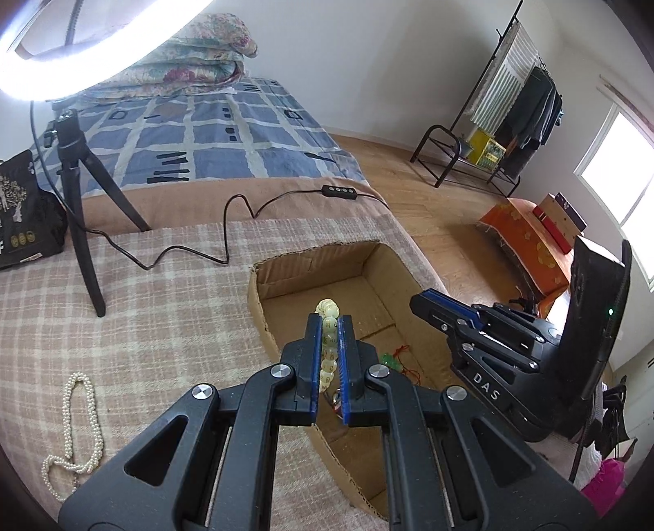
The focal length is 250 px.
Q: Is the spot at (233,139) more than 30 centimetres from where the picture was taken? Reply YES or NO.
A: YES
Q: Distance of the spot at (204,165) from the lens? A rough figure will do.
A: approximately 42 centimetres
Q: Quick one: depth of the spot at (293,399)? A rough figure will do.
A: approximately 7 centimetres
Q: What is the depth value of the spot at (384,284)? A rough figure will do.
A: approximately 31 centimetres
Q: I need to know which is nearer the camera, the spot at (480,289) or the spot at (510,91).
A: the spot at (480,289)
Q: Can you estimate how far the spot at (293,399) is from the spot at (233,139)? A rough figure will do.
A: approximately 59 centimetres
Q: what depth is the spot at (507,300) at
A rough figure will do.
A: approximately 104 centimetres
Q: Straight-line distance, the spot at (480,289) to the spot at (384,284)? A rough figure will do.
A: approximately 95 centimetres
